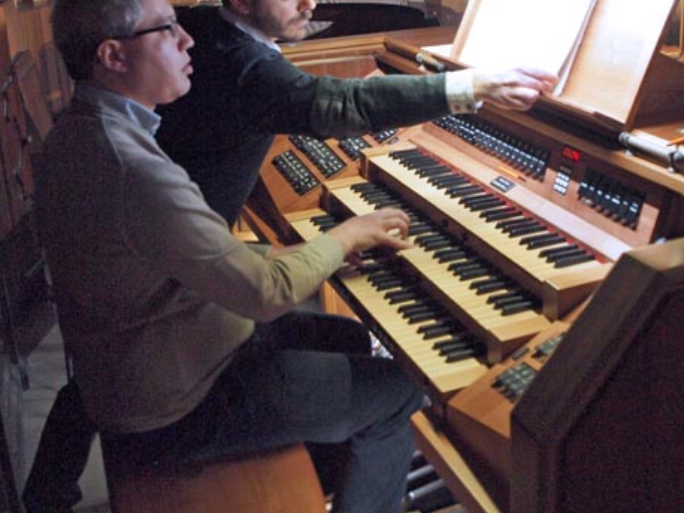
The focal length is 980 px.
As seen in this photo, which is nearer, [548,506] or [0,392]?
[548,506]

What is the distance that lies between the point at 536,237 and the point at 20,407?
1903 millimetres

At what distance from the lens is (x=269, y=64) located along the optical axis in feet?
8.19

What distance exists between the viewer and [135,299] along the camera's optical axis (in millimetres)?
1889

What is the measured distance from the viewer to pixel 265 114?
251 cm

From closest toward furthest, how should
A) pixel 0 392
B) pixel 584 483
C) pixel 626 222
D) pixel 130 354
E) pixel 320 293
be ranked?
pixel 584 483
pixel 130 354
pixel 626 222
pixel 0 392
pixel 320 293

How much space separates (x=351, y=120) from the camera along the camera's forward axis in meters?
2.41

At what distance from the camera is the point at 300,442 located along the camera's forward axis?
2083 mm

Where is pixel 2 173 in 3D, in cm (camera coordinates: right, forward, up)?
(-122, 366, 30)

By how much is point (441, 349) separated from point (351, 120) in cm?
60

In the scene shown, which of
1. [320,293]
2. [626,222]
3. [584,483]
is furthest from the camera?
[320,293]

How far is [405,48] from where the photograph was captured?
351 cm

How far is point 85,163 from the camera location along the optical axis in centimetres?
183

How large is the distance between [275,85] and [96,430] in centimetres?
93

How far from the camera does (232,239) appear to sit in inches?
72.4

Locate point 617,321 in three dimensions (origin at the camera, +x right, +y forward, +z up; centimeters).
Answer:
(43, 152, -10)

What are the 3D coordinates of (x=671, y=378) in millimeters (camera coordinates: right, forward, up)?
(537, 1577, -199)

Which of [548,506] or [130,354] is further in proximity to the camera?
[130,354]

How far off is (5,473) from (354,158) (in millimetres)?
1472

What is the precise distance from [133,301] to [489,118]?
4.73 ft

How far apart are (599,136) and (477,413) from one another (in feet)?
2.65

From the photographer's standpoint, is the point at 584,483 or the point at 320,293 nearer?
the point at 584,483

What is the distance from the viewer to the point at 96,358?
195cm
